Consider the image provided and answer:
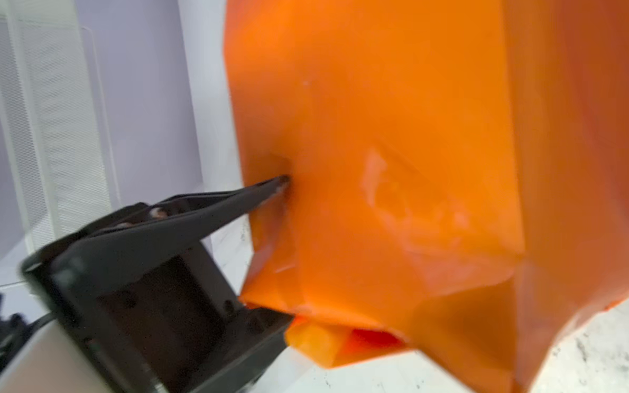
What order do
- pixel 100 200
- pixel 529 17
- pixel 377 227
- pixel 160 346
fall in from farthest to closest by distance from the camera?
pixel 100 200 > pixel 160 346 > pixel 377 227 > pixel 529 17

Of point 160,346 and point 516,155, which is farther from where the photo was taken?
point 160,346

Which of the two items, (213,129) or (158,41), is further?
(158,41)

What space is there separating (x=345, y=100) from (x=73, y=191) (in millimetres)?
431

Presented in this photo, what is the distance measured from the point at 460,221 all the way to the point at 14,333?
216 millimetres

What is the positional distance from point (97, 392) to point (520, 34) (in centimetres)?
17.9

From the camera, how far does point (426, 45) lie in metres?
0.077

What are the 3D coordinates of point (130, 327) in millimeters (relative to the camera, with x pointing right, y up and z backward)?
(-74, -50, -147)

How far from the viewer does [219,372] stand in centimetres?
14.4

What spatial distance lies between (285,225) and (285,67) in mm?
55

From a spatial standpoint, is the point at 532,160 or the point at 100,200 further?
the point at 100,200

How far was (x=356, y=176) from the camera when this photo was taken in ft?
0.345

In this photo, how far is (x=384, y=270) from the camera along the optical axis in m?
0.091

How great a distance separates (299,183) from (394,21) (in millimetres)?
68

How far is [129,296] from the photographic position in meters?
0.153

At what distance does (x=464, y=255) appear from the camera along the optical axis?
0.075 m

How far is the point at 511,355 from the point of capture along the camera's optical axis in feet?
0.225

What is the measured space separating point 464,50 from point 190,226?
0.110 m

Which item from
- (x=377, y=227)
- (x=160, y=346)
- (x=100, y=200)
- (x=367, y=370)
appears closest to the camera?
(x=377, y=227)

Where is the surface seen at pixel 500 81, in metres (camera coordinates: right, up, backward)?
(0.035, 0.020, -0.066)

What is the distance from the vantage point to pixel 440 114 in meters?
0.076

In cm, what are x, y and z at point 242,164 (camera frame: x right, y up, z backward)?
(-3.3, 1.3, -17.1)

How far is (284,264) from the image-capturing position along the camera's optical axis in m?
0.135
